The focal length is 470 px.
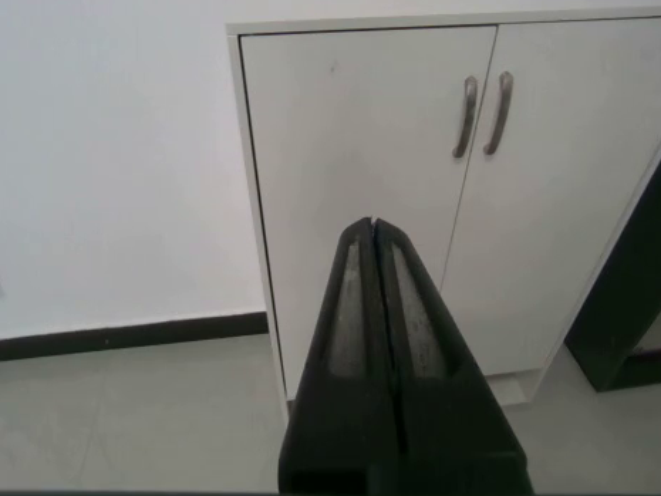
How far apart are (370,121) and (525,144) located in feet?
0.71

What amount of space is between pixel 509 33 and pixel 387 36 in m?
0.14

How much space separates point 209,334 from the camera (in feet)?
3.94

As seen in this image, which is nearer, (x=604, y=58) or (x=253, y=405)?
(x=604, y=58)

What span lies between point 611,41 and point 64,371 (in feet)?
4.20

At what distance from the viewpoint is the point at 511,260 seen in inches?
29.47

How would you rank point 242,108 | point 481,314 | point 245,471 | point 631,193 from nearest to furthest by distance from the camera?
point 242,108 < point 631,193 < point 481,314 < point 245,471

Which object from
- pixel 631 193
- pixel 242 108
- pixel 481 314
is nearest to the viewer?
pixel 242 108

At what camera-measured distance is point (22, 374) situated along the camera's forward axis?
3.738 feet

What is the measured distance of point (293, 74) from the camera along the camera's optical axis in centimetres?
48.8

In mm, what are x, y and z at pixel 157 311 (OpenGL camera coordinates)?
(-425, -157, -1136)

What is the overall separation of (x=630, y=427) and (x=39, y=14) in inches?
55.31

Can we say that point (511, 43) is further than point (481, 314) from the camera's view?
No

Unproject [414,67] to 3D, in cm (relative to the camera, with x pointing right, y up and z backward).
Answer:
(9.1, 19.7, -50.8)

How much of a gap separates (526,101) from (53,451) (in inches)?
45.17

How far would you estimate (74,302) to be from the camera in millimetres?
1081

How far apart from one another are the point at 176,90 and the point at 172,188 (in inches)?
7.93

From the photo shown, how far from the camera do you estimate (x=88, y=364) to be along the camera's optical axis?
45.68 inches

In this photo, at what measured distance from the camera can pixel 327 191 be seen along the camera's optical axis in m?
0.60

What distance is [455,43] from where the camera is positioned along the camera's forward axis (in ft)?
1.64

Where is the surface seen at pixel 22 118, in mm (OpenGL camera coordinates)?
(-528, 221, -795)

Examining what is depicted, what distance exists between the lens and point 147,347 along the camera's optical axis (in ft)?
3.91
